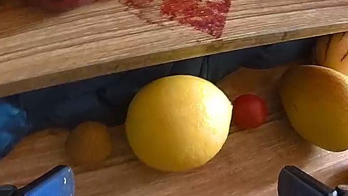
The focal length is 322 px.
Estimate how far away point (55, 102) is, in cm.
17.9
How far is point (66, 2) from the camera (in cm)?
15.1
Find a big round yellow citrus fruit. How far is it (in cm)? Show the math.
Position in the image: (179, 123)
Edges: (127, 109), (228, 136)
Apparent size = √((228 − 127)² + (136 − 109)²) = 105 px
Physical size ≈ 5.8 cm
Depth = focal length × physical size ÷ apparent size = 322 × 5.8 ÷ 105 = 17.8 cm
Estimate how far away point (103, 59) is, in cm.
15.5
